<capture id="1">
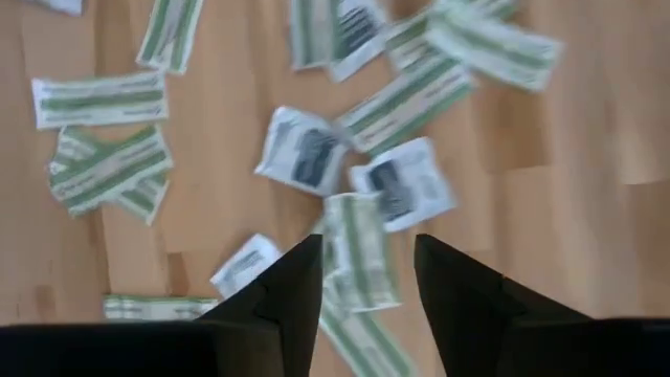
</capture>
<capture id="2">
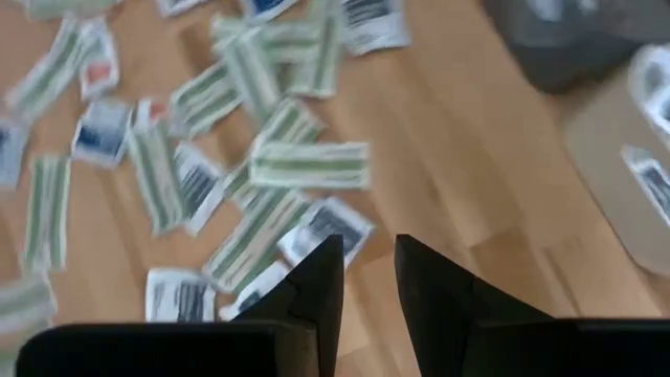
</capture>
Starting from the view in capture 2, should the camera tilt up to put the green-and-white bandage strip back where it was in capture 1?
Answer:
No
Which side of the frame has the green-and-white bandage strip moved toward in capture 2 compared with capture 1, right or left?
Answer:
Left
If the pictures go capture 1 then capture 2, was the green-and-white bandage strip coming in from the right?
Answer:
Yes
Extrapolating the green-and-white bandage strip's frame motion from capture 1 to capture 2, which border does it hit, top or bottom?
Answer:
Bottom
